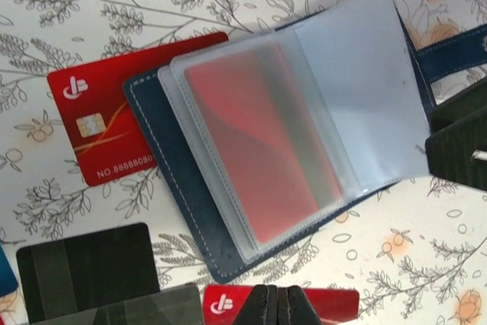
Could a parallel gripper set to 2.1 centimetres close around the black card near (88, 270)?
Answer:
No
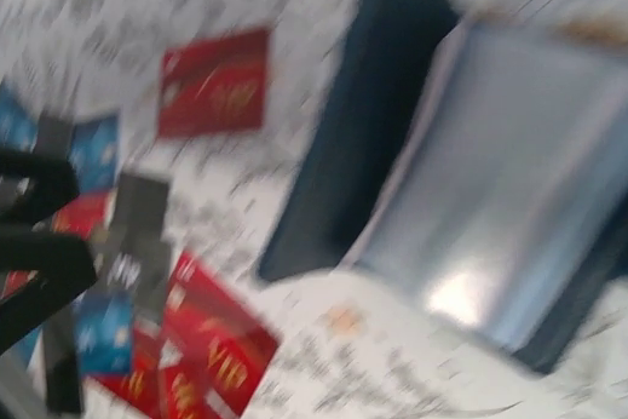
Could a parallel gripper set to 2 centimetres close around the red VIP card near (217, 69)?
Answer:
No
